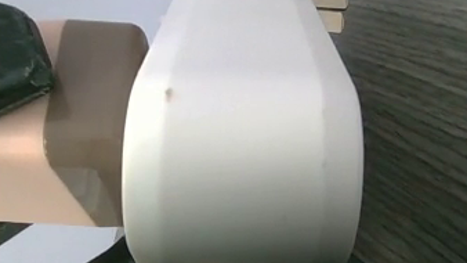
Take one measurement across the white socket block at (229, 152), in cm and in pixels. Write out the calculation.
Physical size ≈ 3.4 cm
Endpoints: (123, 152), (362, 152)
Size in the image = 362 - 123 = 239 px
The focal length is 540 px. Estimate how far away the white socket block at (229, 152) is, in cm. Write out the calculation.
Depth = focal length × physical size / size in the image = 540 × 3.4 / 239 = 7.7 cm
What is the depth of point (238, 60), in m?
0.083
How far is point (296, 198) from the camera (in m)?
0.076
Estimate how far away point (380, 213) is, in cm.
15.3
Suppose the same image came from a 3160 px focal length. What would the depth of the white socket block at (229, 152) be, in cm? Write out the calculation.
Depth = focal length × physical size / size in the image = 3160 × 3.4 / 239 = 45.0 cm
